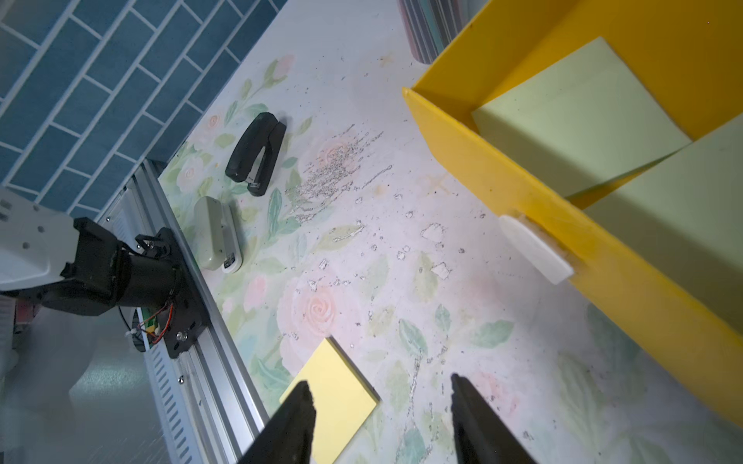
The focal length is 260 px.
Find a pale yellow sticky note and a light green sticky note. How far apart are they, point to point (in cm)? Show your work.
Pale yellow sticky note: pixel (344, 400), depth ≈ 24.2 cm
Light green sticky note: pixel (579, 124), depth ≈ 14.5 cm
Offset in the image plane ≈ 24.4 cm
Depth offset = 24.2 - 14.5 = 9.7 cm
Straight-line distance = sqrt(offset in the image plane^2 + depth offset^2) = sqrt(24.4^2 + 9.7^2) = 26.3 cm
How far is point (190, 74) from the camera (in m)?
0.505
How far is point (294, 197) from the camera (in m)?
0.340
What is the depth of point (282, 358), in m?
0.287
